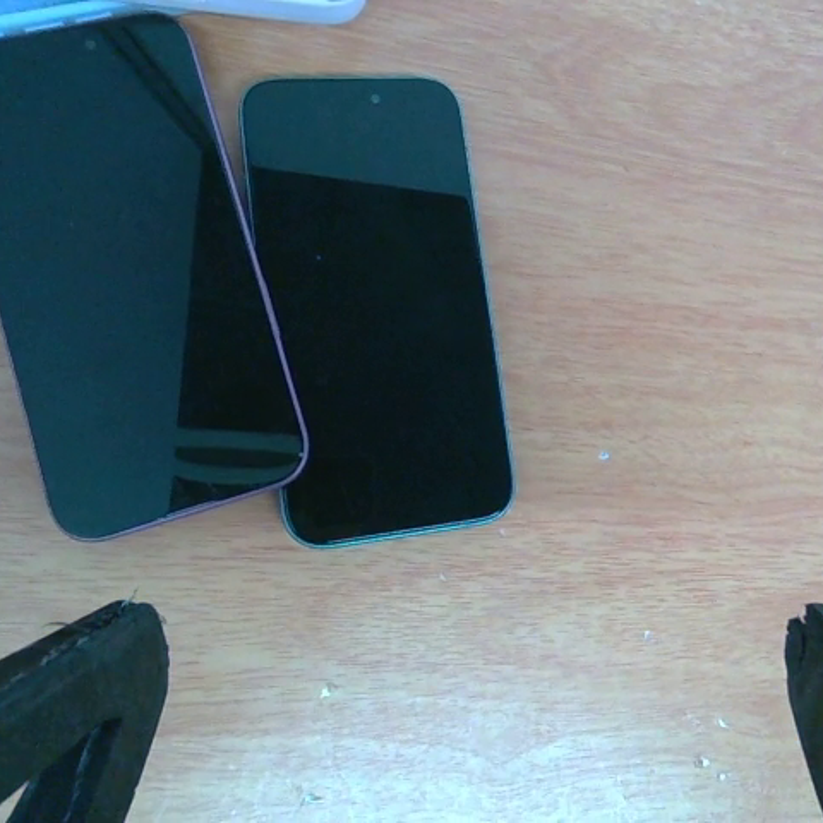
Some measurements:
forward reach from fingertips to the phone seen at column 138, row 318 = 10.7 centimetres
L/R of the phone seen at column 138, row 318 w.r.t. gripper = left
